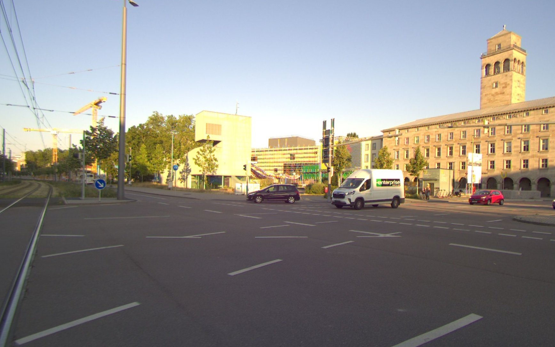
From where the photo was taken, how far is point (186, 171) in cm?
6277

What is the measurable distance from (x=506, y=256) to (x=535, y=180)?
294ft

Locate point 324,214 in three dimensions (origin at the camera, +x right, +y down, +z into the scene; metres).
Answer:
(2.40, 2.01, 16.00)

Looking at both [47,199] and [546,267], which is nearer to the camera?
[546,267]

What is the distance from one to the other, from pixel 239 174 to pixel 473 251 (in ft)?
173

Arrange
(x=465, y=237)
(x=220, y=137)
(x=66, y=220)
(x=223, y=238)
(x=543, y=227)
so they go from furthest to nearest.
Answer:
(x=220, y=137)
(x=543, y=227)
(x=66, y=220)
(x=465, y=237)
(x=223, y=238)

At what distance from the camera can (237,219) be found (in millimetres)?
12580

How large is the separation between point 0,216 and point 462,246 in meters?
15.2

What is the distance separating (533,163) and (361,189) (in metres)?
76.0

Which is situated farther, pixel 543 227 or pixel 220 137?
pixel 220 137

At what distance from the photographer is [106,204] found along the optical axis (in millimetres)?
17100

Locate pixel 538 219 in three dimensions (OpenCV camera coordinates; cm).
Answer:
(1169, 201, 1424)

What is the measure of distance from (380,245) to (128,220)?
8.57 m

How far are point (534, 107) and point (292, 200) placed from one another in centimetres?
7771

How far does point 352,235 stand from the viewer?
31.3 ft

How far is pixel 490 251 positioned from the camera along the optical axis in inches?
296

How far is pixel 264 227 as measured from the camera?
10719mm

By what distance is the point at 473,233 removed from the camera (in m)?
10.6

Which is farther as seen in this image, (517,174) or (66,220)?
(517,174)

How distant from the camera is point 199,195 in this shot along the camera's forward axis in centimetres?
3158

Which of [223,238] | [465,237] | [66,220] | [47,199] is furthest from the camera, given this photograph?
[47,199]

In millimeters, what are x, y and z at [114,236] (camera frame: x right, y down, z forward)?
(-4202, 1567, 8023)

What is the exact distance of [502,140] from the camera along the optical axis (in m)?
79.9
